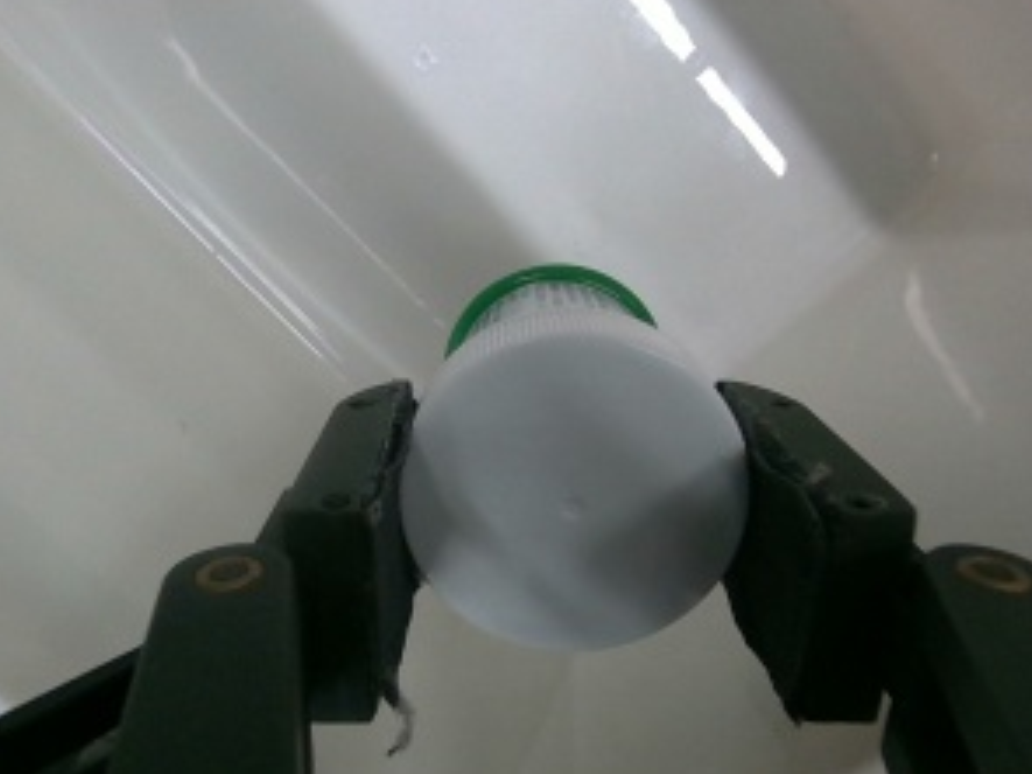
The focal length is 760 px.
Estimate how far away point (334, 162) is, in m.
0.19
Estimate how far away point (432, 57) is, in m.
0.18
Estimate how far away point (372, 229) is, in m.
0.20
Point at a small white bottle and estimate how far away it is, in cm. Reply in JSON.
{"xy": [571, 478], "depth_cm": 7.6}
